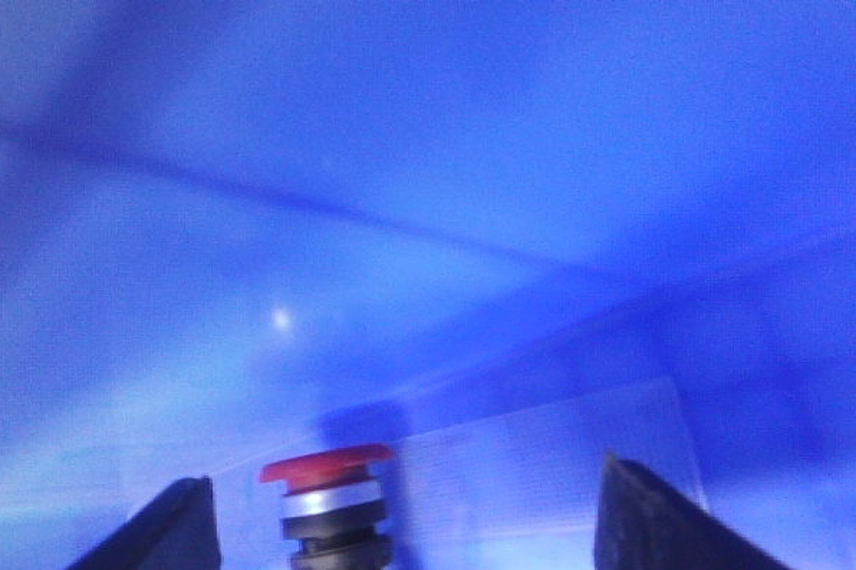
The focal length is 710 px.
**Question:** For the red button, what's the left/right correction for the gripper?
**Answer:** 26 millimeters to the left

